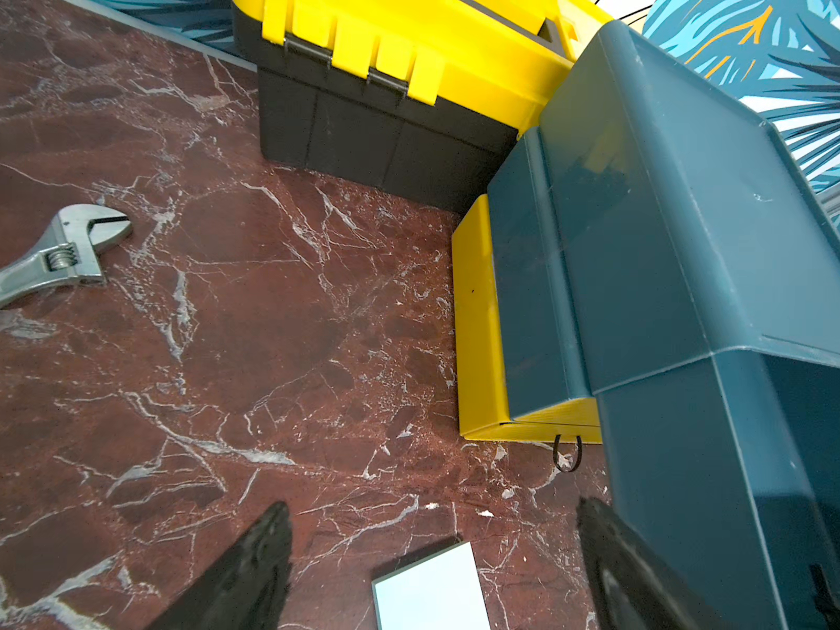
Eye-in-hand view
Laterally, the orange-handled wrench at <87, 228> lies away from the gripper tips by 24.3 centimeters left.
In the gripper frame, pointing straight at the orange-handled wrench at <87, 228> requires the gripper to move up.
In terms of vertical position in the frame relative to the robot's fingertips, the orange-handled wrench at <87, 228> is further up.
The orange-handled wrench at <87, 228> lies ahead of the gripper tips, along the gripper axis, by 18.3 centimeters.
